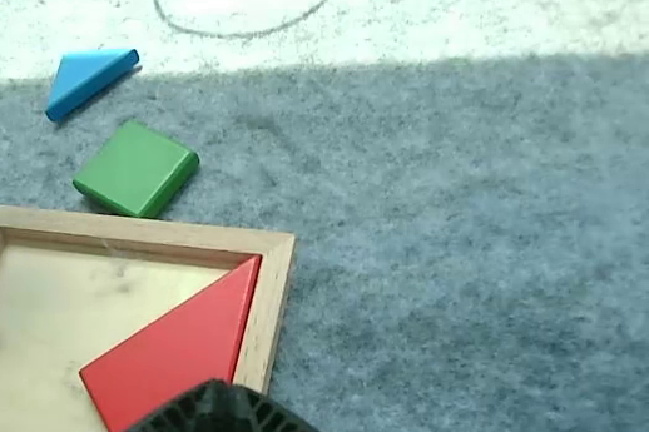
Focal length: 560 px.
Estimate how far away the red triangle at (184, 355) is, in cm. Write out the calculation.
Real span ≈ 5.3 cm
Opposite edges: (99, 412), (247, 315)
Span in the image = √((247 - 99)² + (412 - 315)²) = 177 px
Distance = focal length × real span / span in the image = 560 × 5.3 / 177 = 16.8 cm
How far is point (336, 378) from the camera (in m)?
0.171
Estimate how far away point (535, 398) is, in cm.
15.9
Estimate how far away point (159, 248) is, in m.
0.194
